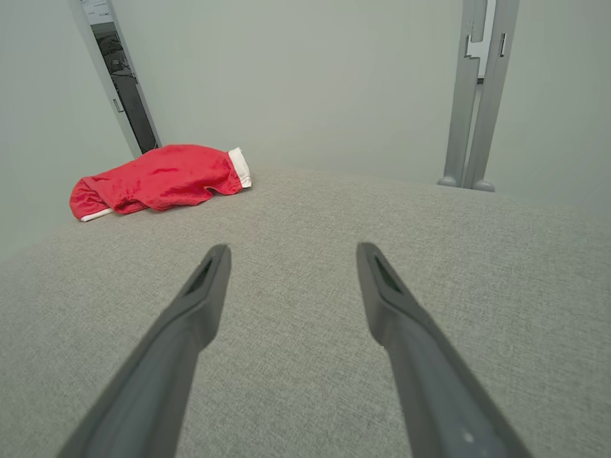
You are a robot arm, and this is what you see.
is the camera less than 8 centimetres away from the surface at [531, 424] no
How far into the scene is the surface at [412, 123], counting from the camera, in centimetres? 67.1 centimetres
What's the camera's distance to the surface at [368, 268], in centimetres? 10.1 centimetres
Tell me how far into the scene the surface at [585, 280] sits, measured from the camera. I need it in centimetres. 23.6 centimetres
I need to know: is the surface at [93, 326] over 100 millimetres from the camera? yes
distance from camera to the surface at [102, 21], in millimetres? 951 millimetres
